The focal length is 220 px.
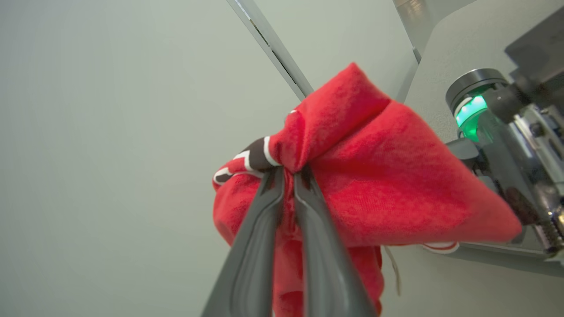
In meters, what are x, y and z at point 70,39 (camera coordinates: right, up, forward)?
(-0.386, 0.203, 0.365)

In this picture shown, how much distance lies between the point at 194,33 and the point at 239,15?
143 millimetres

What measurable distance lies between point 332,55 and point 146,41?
24.49 inches

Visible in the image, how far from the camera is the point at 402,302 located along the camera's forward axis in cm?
60.3

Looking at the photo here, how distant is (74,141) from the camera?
0.365m

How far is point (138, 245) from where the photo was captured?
1.380ft

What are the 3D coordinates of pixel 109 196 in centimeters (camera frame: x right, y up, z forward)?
(-32.8, -8.7, 39.5)

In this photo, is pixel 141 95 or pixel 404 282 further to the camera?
pixel 404 282

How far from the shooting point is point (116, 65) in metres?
0.408

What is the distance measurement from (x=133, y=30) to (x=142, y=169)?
0.288m

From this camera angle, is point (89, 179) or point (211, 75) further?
point (211, 75)

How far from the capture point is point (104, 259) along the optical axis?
0.384m

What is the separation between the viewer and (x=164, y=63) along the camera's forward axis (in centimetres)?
46.1

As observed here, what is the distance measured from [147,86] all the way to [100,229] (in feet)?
0.961

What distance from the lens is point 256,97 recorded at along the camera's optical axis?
60.9cm

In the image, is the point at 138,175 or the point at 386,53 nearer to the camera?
the point at 138,175

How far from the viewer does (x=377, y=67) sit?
98.4 cm

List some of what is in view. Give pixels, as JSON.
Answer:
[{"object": "cloth", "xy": [374, 198]}]
